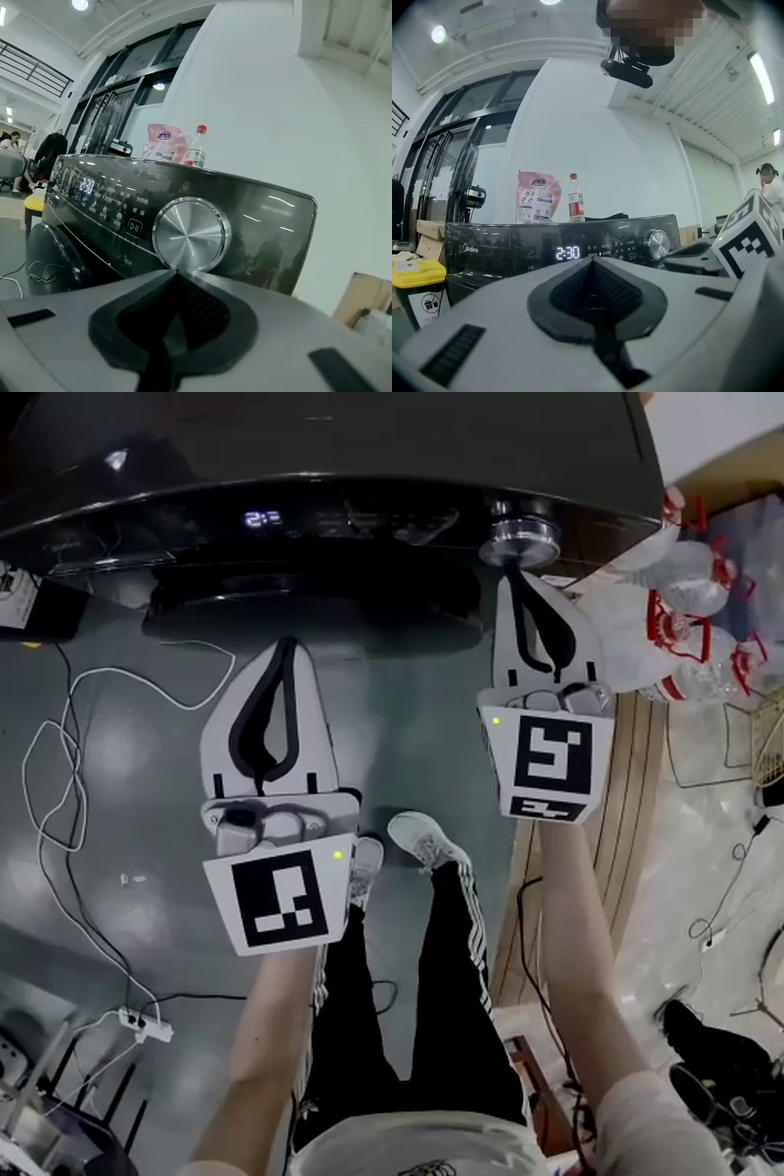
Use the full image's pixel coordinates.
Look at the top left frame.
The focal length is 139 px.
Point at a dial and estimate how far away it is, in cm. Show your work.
Pixel: (191, 232)
Edges: (152, 233), (230, 233)
Apparent size = 230 − 152 = 78 px
True size ≈ 6.2 cm
Depth = focal length × true size / apparent size = 139 × 6.2 / 78 = 11.0 cm
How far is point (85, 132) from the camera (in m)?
2.30
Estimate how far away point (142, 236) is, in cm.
13.5
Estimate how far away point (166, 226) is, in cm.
11.1
